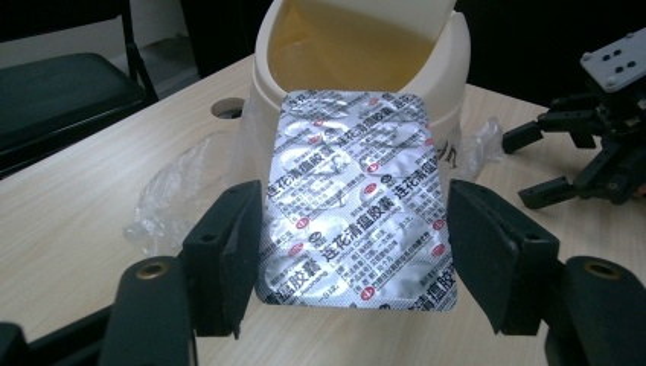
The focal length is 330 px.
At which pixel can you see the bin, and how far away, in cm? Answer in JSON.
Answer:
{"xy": [358, 46], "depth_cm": 19.5}

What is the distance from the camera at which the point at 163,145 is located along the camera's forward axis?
35.9 cm

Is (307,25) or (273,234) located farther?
(307,25)

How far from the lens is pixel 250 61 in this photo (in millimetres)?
509

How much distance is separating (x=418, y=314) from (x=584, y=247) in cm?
16.9

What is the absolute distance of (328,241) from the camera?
95 millimetres

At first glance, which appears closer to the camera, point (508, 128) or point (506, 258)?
point (506, 258)

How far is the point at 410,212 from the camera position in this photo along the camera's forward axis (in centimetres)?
9.9

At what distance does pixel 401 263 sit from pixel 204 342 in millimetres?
182

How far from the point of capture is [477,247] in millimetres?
82

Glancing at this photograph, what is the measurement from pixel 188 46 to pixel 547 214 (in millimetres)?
1920

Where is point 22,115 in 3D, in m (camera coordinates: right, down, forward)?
(-0.687, -0.155, 0.748)

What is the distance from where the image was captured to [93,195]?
305mm

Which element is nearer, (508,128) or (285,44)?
(285,44)

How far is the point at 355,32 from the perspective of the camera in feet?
0.599

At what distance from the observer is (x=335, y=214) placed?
99mm

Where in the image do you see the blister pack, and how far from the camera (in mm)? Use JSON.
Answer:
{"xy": [354, 199], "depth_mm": 102}

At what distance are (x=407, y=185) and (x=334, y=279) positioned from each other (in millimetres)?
38

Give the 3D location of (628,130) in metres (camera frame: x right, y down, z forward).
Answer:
(0.249, -0.043, 0.267)
